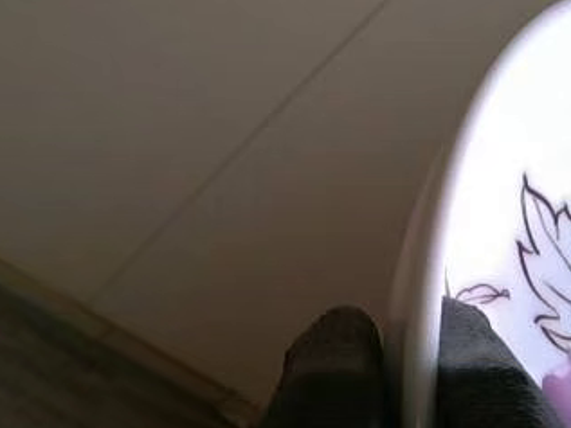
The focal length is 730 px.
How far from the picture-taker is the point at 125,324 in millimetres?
1003

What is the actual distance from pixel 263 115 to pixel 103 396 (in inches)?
18.13

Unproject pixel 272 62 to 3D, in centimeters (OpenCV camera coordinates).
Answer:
(-1.1, -14.3, 70.9)

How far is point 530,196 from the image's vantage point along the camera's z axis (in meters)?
0.137

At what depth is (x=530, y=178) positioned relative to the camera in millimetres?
138

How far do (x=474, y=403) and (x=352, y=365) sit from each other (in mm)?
12

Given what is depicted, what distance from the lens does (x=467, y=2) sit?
0.634 m

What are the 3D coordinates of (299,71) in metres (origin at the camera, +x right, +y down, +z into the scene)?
(0.015, -0.135, 0.708)

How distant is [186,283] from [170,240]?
0.070 metres

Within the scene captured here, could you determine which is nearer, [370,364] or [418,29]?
[370,364]

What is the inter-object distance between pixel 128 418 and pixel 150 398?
0.050 metres

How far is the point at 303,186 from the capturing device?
2.621 feet

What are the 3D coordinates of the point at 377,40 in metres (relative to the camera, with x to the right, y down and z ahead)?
(0.084, -0.156, 0.671)

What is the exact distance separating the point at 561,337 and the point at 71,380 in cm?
90.7

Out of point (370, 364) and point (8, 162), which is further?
point (8, 162)

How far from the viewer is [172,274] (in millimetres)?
927

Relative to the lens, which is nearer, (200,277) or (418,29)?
(418,29)

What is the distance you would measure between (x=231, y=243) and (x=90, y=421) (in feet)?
0.995

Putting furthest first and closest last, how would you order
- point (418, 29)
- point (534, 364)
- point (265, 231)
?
point (265, 231), point (418, 29), point (534, 364)

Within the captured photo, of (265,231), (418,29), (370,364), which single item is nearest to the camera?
(370,364)

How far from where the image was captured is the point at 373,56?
682mm

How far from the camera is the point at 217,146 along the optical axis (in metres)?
0.793

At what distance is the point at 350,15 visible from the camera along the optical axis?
2.171 feet
